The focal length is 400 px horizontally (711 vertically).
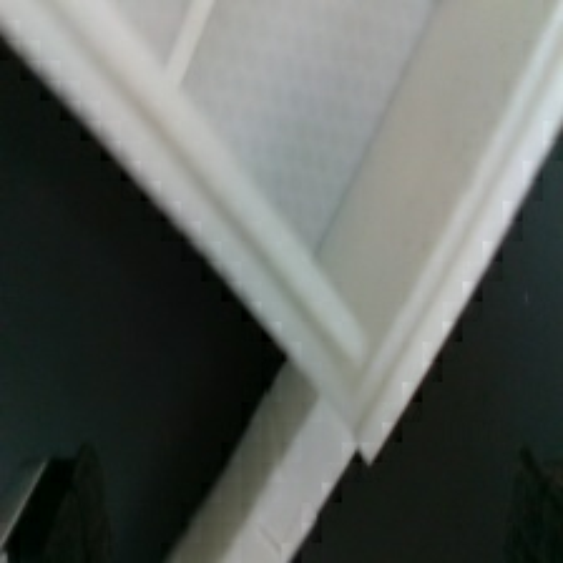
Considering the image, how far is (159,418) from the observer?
0.163 metres

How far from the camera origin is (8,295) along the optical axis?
14.1 cm

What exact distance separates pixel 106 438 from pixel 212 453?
42 millimetres

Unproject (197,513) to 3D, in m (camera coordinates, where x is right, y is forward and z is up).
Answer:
(-0.038, 0.173, -0.058)

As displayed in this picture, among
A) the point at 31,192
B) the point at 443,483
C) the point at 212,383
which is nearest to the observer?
the point at 31,192

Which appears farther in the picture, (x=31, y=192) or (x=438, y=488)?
(x=438, y=488)

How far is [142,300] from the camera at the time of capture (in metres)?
0.150

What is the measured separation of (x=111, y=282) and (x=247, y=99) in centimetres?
6.3

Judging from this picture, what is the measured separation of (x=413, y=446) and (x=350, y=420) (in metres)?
0.093

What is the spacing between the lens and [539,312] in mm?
183

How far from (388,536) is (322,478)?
2.89 inches

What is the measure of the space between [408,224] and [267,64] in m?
0.057

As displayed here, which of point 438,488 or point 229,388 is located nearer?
point 229,388

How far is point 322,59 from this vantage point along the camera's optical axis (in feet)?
0.456

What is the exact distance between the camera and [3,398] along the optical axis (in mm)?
149

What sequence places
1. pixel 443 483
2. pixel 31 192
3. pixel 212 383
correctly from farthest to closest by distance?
pixel 443 483 > pixel 212 383 > pixel 31 192

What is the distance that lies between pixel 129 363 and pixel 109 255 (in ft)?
0.085

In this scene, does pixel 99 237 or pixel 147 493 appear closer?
pixel 99 237

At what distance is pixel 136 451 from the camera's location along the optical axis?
0.164 m

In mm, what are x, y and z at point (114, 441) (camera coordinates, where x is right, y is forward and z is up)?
(-69, 161, -37)

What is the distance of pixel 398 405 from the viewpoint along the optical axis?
10.6 cm

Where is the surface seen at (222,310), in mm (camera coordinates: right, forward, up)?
(-25, 157, -7)

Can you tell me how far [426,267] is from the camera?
0.104 m
